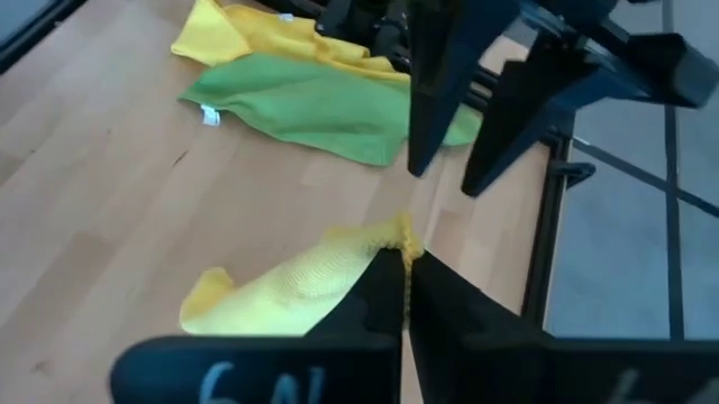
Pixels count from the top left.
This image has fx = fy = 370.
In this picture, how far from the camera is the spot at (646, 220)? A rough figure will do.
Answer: 164 centimeters
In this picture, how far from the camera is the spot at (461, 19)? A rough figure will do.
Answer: 13 centimeters
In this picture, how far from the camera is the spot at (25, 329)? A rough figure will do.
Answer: 35 centimeters
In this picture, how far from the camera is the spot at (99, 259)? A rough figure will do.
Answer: 39 centimeters
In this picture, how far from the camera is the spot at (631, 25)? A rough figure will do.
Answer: 209 centimeters
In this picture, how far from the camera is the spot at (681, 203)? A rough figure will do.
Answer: 173 centimeters
